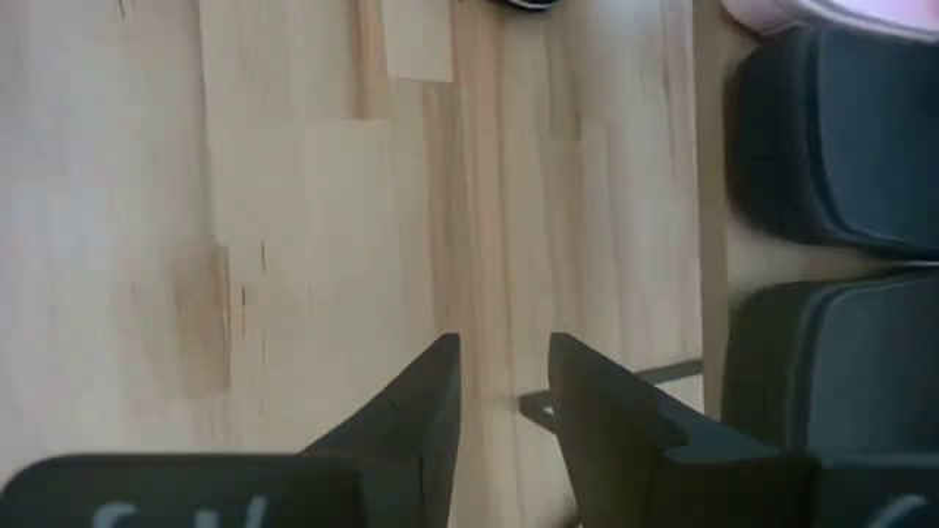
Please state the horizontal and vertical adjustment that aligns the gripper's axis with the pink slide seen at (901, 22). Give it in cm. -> 15.2 centimeters to the right and 7.8 centimeters up.
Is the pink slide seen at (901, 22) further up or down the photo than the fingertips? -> Up.
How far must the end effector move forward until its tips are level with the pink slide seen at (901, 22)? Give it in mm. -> About 102 millimeters.
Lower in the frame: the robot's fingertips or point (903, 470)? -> Point (903, 470).
